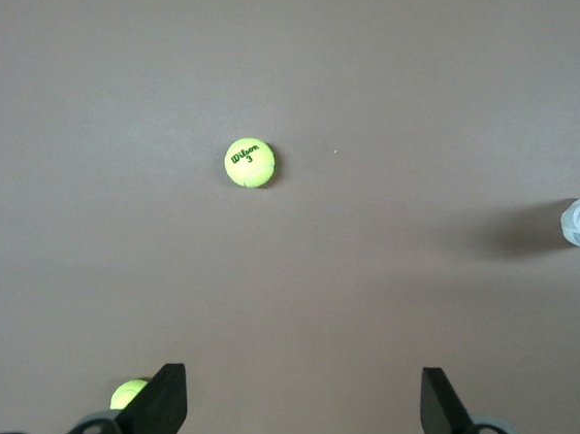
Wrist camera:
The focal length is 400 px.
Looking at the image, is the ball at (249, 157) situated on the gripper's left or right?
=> left
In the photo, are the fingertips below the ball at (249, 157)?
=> yes
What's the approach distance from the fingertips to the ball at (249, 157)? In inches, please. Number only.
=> 15.3
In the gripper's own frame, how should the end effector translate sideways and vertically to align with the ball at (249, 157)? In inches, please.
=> 3.9 left, then 5.5 up
